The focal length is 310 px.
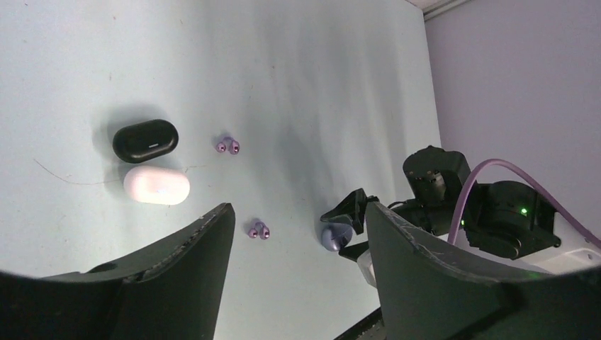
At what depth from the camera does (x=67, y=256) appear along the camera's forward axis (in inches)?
11.16

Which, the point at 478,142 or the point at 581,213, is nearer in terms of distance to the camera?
the point at 581,213

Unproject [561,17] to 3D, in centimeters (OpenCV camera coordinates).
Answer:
(59.5, -35.2, 69.5)

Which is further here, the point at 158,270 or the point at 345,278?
the point at 345,278

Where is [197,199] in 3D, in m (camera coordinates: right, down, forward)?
(-0.129, 0.036, 0.374)

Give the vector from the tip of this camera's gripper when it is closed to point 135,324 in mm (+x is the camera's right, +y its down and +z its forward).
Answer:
(-33, 13, -86)

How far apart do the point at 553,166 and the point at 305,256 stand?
0.670 m

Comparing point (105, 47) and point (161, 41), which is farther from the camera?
point (161, 41)

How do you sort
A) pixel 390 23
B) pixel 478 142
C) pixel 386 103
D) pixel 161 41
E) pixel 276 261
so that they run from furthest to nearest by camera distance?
pixel 478 142 → pixel 390 23 → pixel 386 103 → pixel 276 261 → pixel 161 41

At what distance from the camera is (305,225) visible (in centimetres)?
48.9

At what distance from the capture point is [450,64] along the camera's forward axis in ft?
2.879

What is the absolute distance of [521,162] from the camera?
0.777m

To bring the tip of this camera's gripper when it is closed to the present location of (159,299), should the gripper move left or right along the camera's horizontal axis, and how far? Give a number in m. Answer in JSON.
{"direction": "left", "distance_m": 0.033}

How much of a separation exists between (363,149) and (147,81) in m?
0.404

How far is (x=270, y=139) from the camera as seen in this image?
457 mm

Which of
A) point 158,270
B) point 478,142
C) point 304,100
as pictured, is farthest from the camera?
point 478,142

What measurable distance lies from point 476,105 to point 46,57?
0.915 meters

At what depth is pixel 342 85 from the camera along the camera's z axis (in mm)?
586

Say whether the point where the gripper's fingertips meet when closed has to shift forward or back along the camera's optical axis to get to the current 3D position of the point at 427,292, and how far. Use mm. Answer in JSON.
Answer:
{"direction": "back", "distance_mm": 77}

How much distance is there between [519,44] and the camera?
75.5 centimetres

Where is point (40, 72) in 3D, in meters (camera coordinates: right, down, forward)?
(-0.245, -0.092, 0.283)

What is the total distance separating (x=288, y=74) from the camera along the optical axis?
0.495 m

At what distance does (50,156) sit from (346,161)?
43.2cm

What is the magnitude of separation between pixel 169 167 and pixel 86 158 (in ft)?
0.262

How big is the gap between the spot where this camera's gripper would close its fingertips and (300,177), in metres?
0.343

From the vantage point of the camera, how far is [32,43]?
0.924 feet

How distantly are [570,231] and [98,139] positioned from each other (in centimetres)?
52.2
